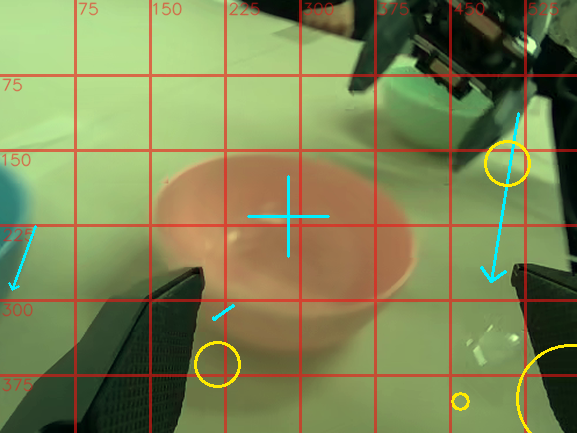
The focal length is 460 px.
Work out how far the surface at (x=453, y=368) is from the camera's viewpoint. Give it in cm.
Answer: 23.6 centimetres
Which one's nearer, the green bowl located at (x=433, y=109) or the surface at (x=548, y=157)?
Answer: the green bowl located at (x=433, y=109)
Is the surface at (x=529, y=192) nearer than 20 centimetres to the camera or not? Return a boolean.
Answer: false
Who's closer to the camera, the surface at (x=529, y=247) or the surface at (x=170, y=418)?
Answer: the surface at (x=170, y=418)
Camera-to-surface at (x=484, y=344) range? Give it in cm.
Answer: 25.3 centimetres
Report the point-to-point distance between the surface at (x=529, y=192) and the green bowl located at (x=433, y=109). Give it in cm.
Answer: 12.4 centimetres
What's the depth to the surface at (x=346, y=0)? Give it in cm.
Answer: 88.4 centimetres
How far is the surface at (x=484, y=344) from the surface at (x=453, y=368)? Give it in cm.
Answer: 3.1 centimetres
